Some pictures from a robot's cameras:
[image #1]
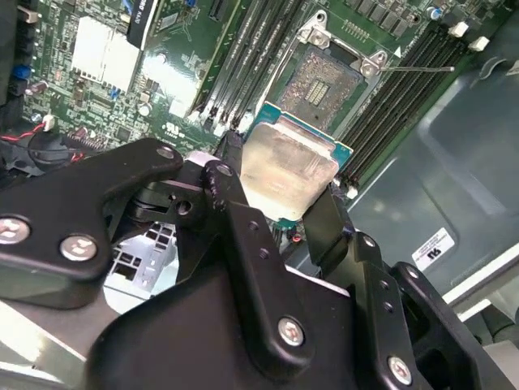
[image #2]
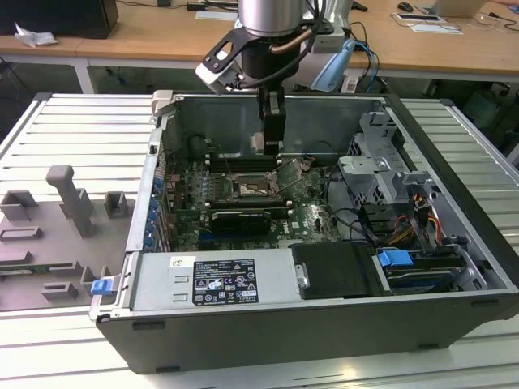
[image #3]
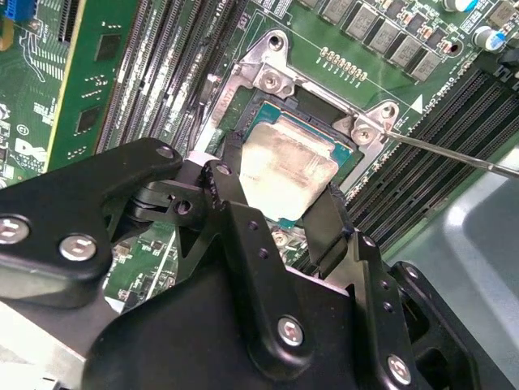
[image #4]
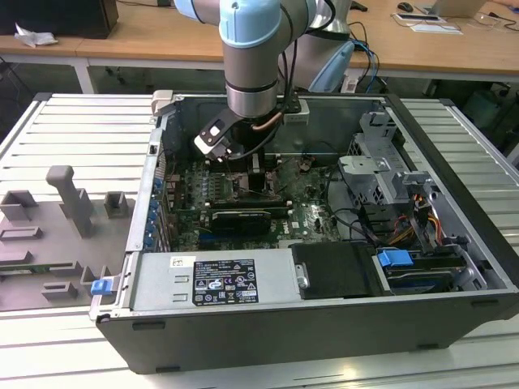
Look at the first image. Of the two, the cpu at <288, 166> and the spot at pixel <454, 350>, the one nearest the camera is the spot at pixel <454, 350>.
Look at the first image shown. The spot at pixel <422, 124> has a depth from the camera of 0.271 metres.
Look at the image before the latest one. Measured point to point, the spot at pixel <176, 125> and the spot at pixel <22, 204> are 0.086 metres apart.
